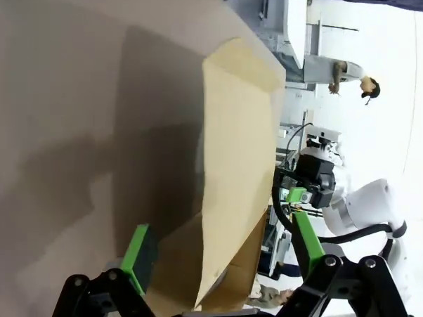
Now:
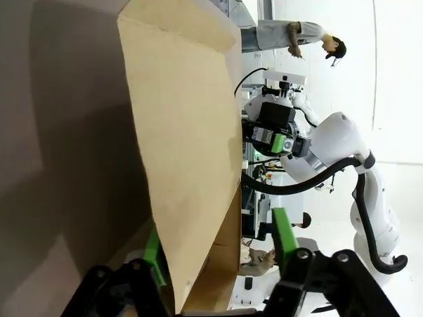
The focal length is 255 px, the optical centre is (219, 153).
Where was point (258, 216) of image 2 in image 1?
[275, 255]
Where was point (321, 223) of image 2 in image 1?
hidden
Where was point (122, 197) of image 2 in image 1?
[166, 202]
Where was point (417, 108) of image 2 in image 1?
out of view
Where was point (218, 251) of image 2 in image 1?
[234, 272]
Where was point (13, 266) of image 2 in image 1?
[69, 235]
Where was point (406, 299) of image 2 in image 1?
out of view
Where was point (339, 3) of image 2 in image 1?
[383, 51]
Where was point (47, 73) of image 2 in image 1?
[130, 87]
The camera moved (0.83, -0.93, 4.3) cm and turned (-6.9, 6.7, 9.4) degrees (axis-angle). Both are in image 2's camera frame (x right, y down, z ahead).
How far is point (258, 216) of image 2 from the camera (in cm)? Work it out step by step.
Match in image 1: (275, 255)
Lens distortion: too large to triangulate
Estimated depth ≈ 245.3 cm
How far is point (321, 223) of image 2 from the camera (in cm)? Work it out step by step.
Match in image 1: hidden, so can't triangulate
Estimated depth ≈ 365.0 cm
